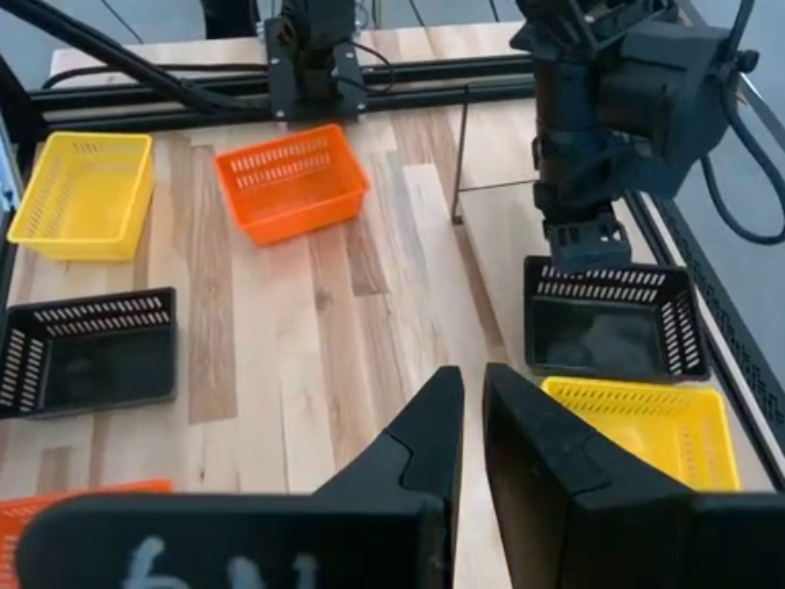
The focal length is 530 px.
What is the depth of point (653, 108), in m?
0.319
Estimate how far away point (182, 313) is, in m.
0.571
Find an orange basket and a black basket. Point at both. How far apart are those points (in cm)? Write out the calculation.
Orange basket: at (293, 180), depth: about 67.2 cm
Black basket: at (90, 346), depth: about 54.0 cm
Gap in the image plane: about 26.7 cm
Depth gap = 67.2 - 54.0 = 13.2 cm
Straight-line distance = sqrt(gap in the image plane^2 + depth gap^2) = sqrt(26.7^2 + 13.2^2) = 29.8 cm
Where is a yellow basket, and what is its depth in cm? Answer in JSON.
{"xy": [79, 220], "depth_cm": 61.7}
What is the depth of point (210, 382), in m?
0.534
